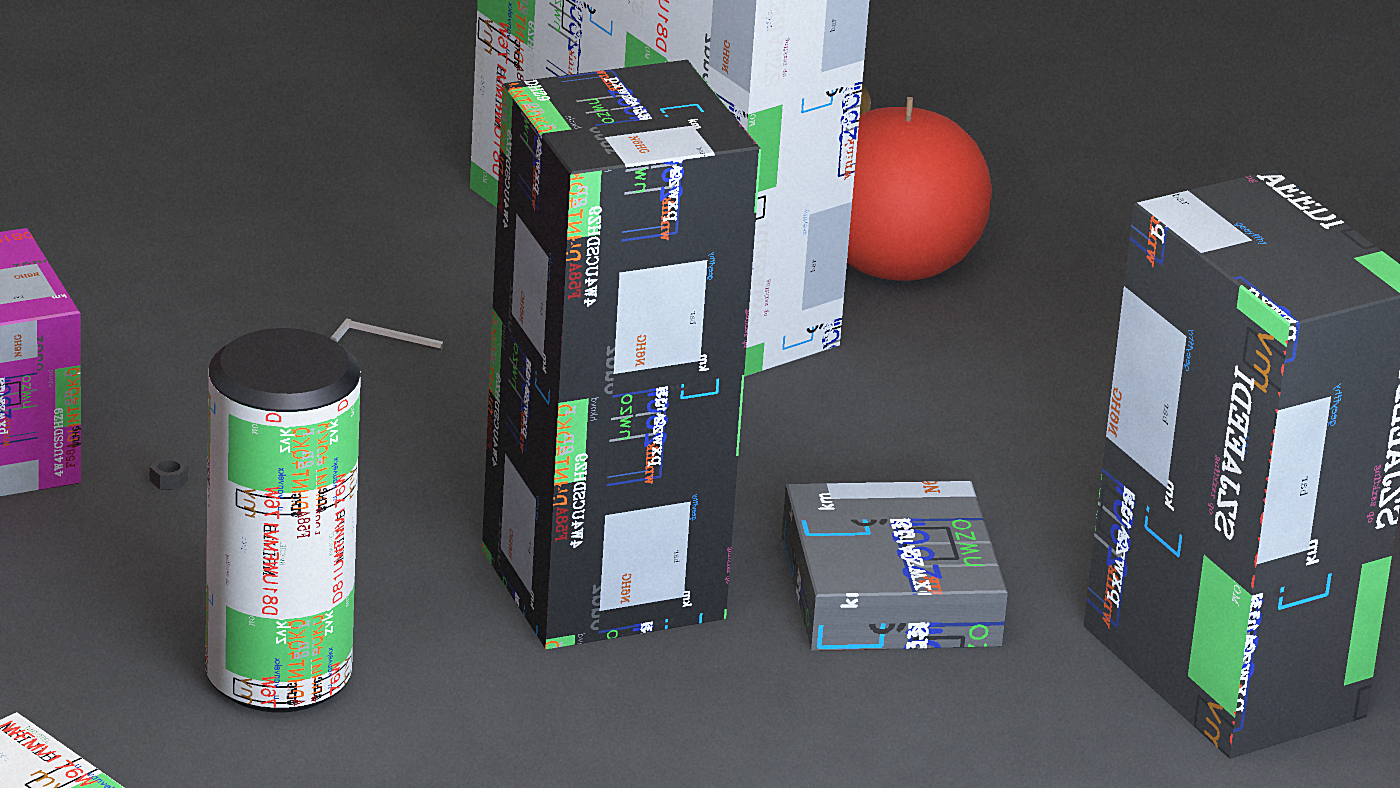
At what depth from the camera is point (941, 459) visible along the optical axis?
1.982 meters

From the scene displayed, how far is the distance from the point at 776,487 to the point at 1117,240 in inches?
10.22

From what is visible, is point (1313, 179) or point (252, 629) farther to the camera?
point (1313, 179)

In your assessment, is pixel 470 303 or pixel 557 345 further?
pixel 470 303

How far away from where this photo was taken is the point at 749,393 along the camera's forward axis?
201.6 centimetres

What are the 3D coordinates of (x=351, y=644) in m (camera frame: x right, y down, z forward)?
(-0.126, 0.090, 1.813)

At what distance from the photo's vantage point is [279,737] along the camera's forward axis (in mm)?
1792

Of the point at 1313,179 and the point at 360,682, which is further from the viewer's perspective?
the point at 1313,179

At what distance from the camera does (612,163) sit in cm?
175.4

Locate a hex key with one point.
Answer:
[386,334]

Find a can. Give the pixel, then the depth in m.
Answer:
(281, 518), 1.758 m

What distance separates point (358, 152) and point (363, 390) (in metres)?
0.199

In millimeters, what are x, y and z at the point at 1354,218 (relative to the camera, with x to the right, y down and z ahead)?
(283, -76, 2173)

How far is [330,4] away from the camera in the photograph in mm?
2290

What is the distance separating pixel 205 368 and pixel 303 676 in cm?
24.6

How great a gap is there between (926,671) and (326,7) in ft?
1.885

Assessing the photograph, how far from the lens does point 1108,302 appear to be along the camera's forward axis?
2.097 metres

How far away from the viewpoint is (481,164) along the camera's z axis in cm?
213.4

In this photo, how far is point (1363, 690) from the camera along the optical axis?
183.5 cm
